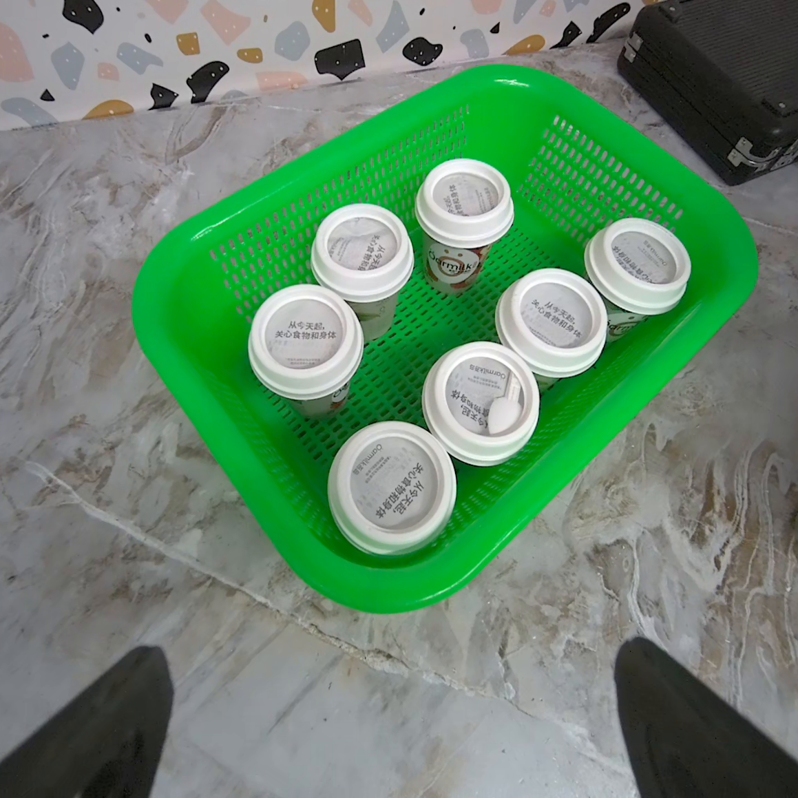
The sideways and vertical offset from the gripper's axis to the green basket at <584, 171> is 16.2 cm to the right and 7.4 cm up.
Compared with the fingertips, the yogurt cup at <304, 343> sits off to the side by 5.4 cm to the left.
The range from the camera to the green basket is 38.5 cm.
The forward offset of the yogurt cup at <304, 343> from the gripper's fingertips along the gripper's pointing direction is 21.3 cm.
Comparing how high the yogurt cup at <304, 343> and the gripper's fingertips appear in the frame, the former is higher.
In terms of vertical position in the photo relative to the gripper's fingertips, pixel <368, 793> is further down.
